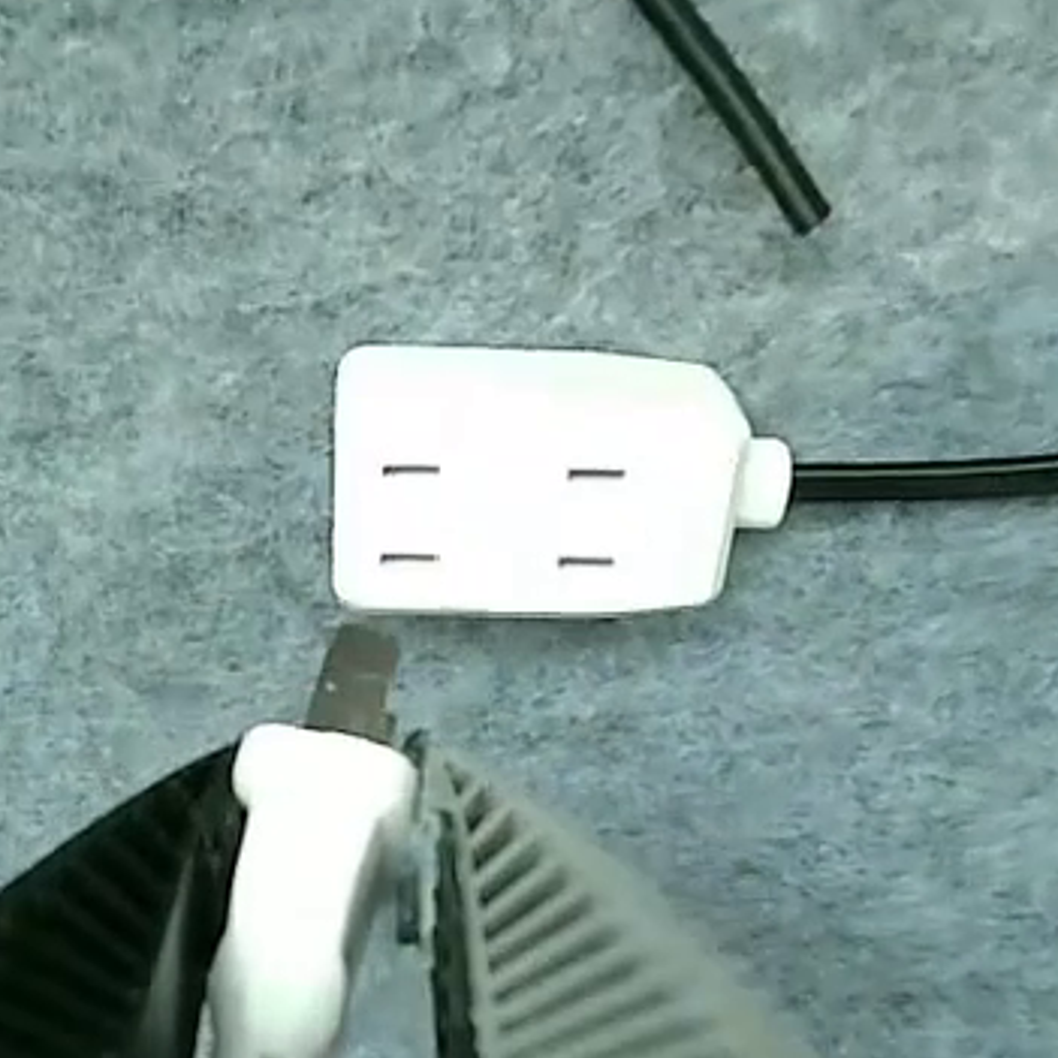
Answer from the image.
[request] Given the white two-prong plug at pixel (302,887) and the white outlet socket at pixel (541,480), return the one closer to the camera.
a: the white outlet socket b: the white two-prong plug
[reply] b
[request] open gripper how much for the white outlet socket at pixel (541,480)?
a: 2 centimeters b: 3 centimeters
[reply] b
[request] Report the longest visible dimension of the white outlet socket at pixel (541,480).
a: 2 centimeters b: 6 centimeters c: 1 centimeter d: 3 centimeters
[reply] b
